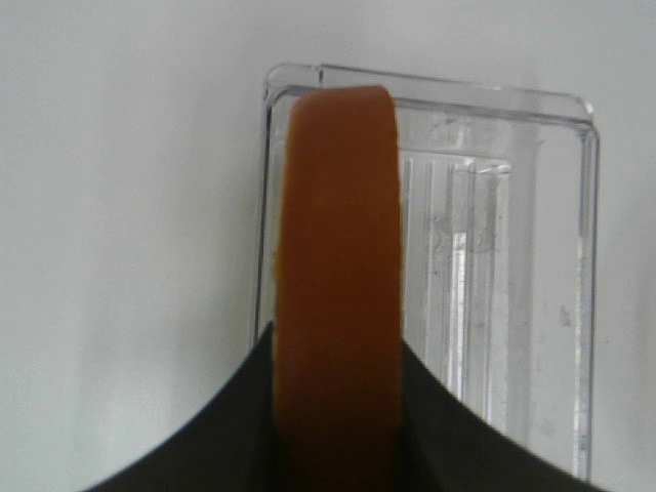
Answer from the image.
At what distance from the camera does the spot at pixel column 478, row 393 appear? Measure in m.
0.243
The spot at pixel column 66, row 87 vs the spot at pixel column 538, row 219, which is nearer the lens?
spot at pixel column 66, row 87
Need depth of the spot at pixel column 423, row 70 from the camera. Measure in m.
0.249
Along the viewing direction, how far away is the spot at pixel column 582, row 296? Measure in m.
0.258
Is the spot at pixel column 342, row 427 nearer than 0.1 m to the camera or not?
Yes
